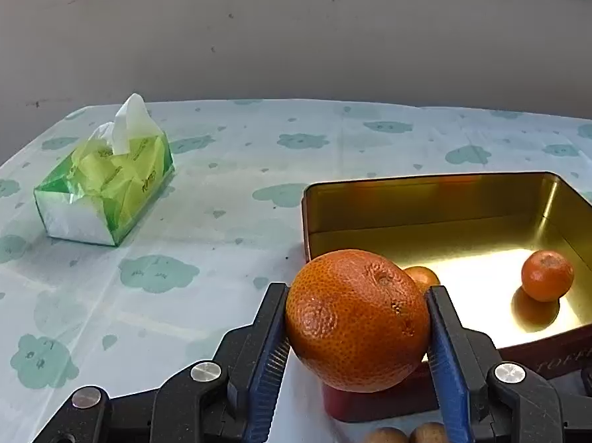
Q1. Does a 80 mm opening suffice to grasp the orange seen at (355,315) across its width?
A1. Yes.

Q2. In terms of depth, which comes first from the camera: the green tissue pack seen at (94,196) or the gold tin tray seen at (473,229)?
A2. The green tissue pack.

